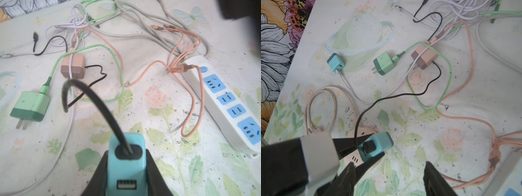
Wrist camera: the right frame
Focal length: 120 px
Q: Estimate how far the plug at (379,144) sits to the left or right of the gripper tips. (Unit: cm) Answer in a sentence.
A: The TCP must translate sideways to align with the plug at (379,144), by 1.3 centimetres to the left.
Q: find the forward offset of the plug at (379,144) from the fingertips along the gripper's axis
(Unit: cm) Answer in a sentence.
A: The plug at (379,144) lies ahead of the gripper tips, along the gripper axis, by 6.2 centimetres.
